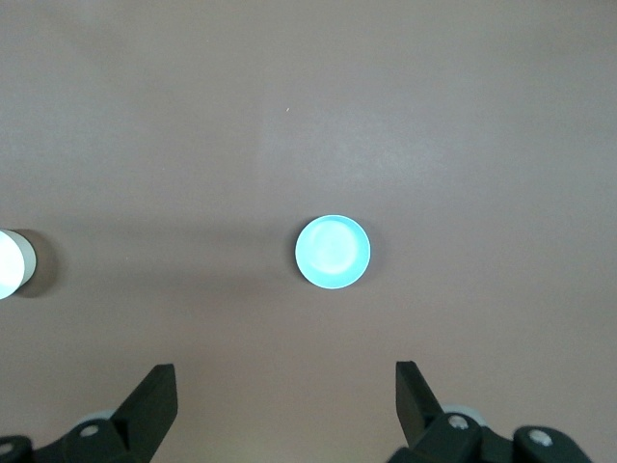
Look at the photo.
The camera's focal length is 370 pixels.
[request] Do you know how wide the item at column 333, row 252 is?
[reply] 12.6 centimeters
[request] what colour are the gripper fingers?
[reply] The gripper fingers are black.
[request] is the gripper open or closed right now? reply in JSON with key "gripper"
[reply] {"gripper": "open"}
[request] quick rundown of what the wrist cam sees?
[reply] A plain grey-beige surface with a bright, pale cyan round object near the middle. Another bright whitish round object is cut off at the left edge. Two black gripper fingers come in from the bottom corners.
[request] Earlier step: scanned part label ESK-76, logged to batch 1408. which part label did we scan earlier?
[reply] ESK-76
